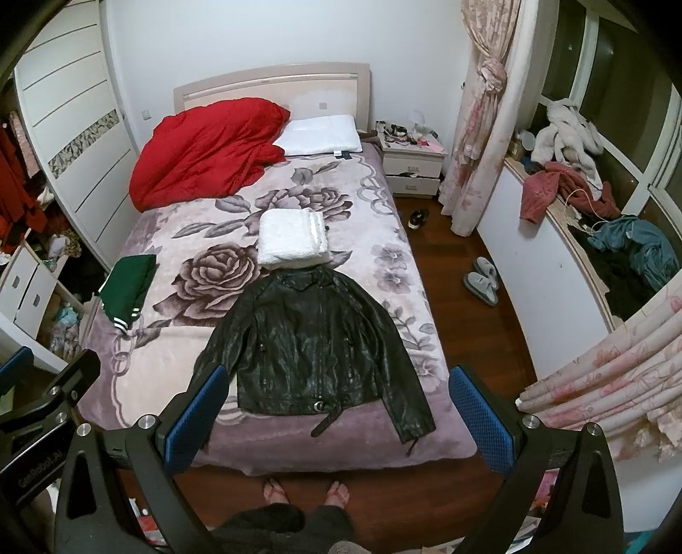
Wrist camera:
**Question:** What's nearer the camera in this picture, the surface at (506, 375) or the surface at (185, 267)?
**Answer:** The surface at (185, 267).

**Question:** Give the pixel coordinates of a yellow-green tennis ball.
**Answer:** Not in the image.

**Question:** Next, the distance between the surface at (184, 213) and the surface at (198, 177).
**Answer:** ~0.8 ft.

**Question:** Locate a black leather jacket with one point.
**Answer:** (310, 345)

**Question:** At which pixel can you see the heaped red duvet, and how far away, in feet?
**Answer:** (204, 149), 4.2 ft

**Question:** i need the depth for the folded white blanket
**Answer:** ~3.3 ft.

**Question:** Point to the floral blanket.
**Answer:** (170, 366)

